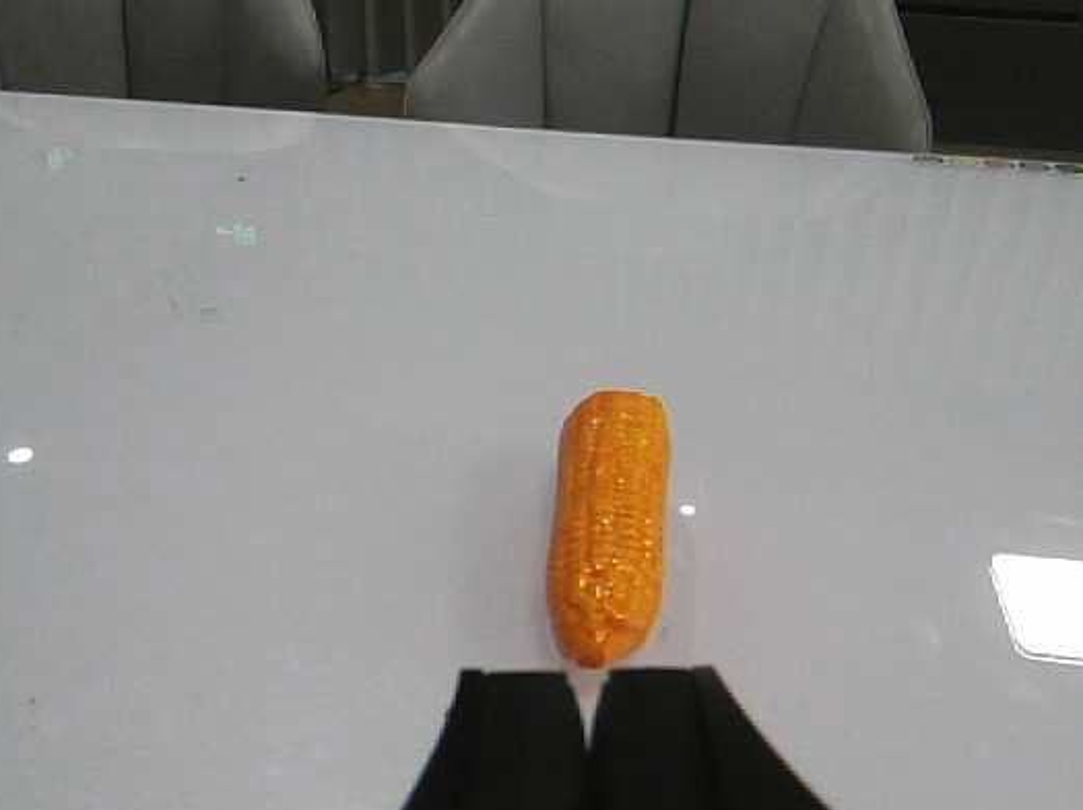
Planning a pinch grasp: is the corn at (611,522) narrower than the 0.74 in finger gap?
No.
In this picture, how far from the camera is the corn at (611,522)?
Roughly 337 mm.
